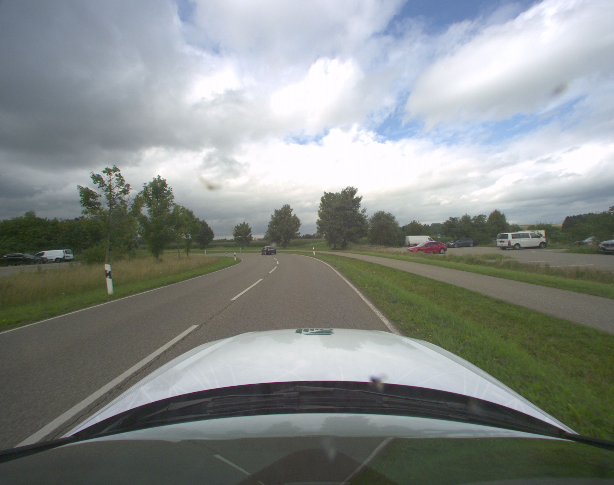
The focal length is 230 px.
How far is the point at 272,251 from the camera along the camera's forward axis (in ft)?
124

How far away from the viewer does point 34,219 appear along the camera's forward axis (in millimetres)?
38253

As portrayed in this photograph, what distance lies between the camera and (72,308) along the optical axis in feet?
19.3

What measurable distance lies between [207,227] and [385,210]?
190 ft

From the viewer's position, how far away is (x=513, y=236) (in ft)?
84.6

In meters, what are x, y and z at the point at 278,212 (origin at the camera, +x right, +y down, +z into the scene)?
(-8.28, -7.27, 58.31)

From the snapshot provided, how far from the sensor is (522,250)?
2467 centimetres

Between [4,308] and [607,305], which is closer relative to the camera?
[607,305]

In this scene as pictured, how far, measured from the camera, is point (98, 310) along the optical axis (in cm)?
552

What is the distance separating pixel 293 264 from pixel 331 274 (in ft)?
22.1

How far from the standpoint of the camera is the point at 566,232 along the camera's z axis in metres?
24.4

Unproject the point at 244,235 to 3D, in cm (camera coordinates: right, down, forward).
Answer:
(-1997, -176, 6902)

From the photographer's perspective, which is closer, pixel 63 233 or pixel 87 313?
pixel 87 313

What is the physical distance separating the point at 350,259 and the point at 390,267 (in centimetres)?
720

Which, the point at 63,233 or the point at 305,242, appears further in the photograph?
the point at 305,242

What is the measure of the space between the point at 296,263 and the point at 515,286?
12807 millimetres

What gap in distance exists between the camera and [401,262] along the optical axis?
669 inches

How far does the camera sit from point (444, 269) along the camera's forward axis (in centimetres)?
1243

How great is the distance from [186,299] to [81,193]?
12809 mm

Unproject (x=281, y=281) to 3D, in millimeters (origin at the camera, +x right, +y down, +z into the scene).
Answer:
(-1194, 1609, 9316)

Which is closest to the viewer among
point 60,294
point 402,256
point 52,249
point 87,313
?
point 87,313

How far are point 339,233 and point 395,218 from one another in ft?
65.0

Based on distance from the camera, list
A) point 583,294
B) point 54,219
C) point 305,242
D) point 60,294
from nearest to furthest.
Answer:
point 583,294, point 60,294, point 54,219, point 305,242
